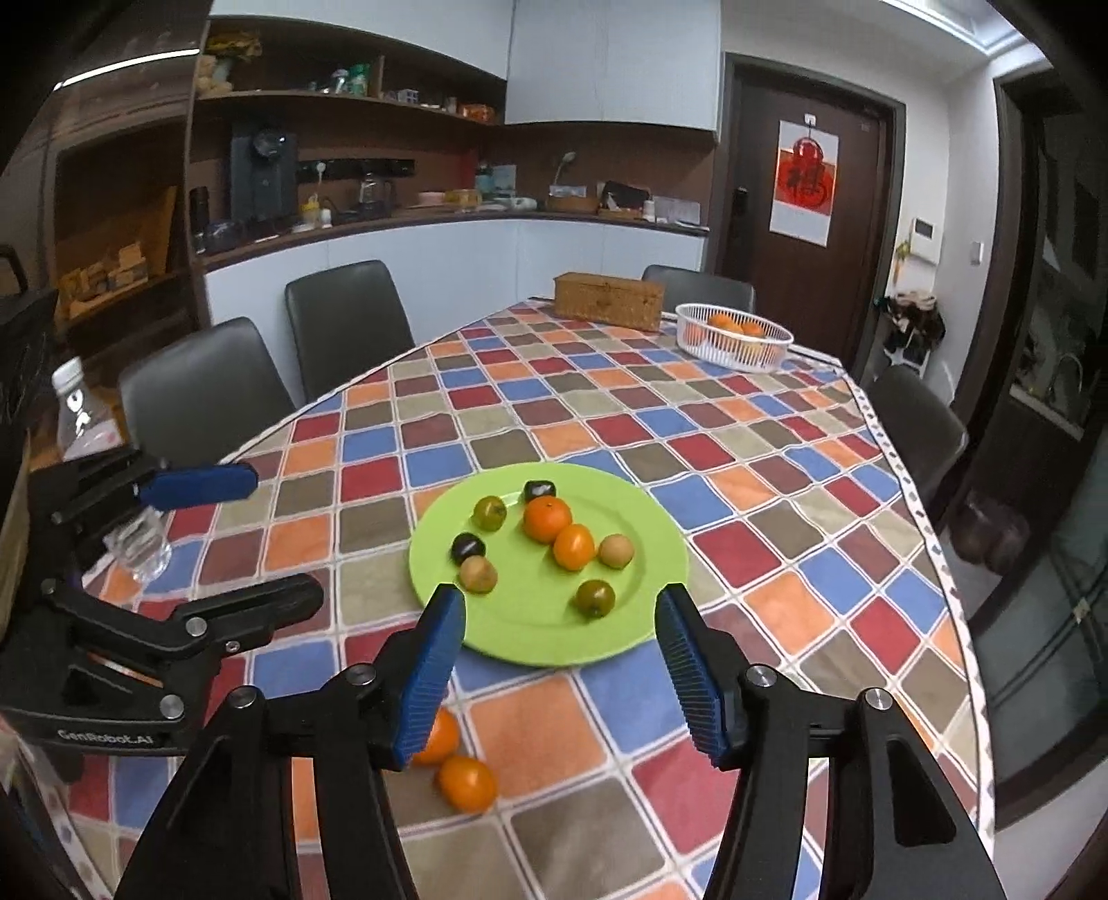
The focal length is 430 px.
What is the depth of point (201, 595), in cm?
26.7
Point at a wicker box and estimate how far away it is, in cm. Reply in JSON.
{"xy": [594, 298], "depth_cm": 92.1}
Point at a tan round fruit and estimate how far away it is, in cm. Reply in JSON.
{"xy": [617, 551], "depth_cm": 32.4}
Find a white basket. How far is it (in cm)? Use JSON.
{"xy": [725, 348], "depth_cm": 76.8}
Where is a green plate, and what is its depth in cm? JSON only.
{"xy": [525, 620], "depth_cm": 28.5}
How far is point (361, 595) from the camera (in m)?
0.30
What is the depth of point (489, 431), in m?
0.51
